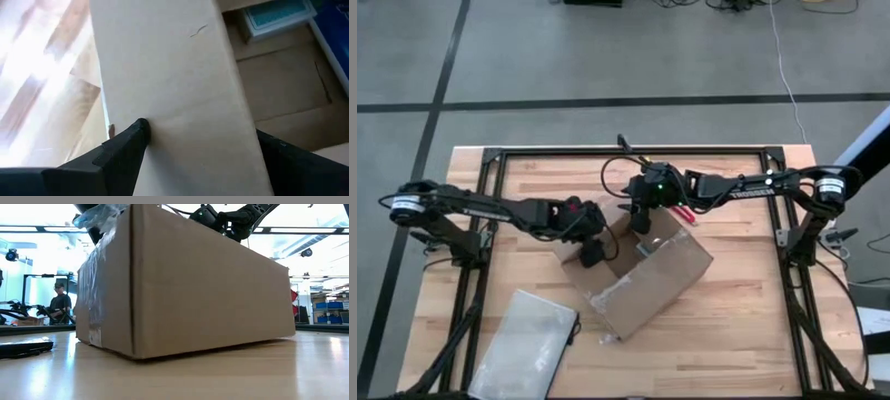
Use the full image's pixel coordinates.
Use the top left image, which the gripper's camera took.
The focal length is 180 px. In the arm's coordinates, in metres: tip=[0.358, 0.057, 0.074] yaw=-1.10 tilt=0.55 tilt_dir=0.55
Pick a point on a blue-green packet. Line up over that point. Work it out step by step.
Blue-green packet: at (278, 13)
Where the gripper would land: (192, 130)
Error right in the image ≈ 0.093 m
Error up in the image ≈ 0.120 m
Image right, in the arm's axes = (cos(yaw), sin(yaw)) = (cos(-1.10), sin(-1.10)) = (0.454, -0.891)
Image up, in the arm's axes = (-sin(yaw), cos(yaw)) = (0.891, 0.454)
Move = error right · image right + error up · image up = 0.093 · (0.454, -0.891) + 0.120 · (0.891, 0.454) = (0.149, -0.028) m
Goal = tip + move = (0.358, 0.057) + (0.149, -0.028) = (0.507, 0.029) m
Distance to move = √(0.149² + (-0.028)²) = 0.152 m
Lined up to begin with (within 0.02 m)? 0.152 ≥ 0.02, so no
